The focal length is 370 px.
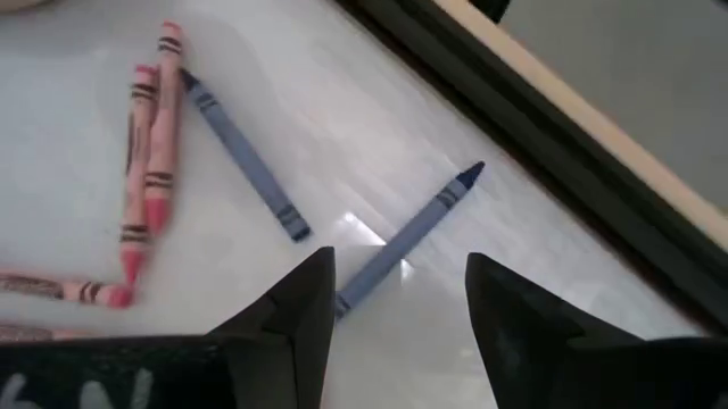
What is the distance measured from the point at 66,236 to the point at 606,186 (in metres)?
0.235

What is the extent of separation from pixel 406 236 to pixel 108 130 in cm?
14.4

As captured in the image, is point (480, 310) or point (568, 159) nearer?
point (480, 310)

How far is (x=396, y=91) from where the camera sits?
18.9cm

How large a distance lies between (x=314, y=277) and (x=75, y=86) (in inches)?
6.50

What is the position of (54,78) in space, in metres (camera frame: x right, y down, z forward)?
(-0.143, -0.058, 0.167)

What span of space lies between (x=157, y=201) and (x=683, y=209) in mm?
223

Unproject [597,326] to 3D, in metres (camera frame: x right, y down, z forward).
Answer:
(0.041, 0.021, 0.064)

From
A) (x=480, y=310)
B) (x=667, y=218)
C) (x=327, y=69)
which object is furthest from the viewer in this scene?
(x=327, y=69)

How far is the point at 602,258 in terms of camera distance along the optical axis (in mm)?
165

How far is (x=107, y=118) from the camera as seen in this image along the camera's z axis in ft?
0.546

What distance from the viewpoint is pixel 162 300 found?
15.7 cm

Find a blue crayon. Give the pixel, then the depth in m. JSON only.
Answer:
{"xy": [405, 241], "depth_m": 0.164}

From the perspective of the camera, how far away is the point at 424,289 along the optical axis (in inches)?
6.60

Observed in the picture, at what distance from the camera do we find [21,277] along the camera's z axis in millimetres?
146

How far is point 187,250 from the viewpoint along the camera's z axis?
0.162 m

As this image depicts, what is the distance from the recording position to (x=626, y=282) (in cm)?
16.2

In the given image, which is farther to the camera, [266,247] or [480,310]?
[266,247]
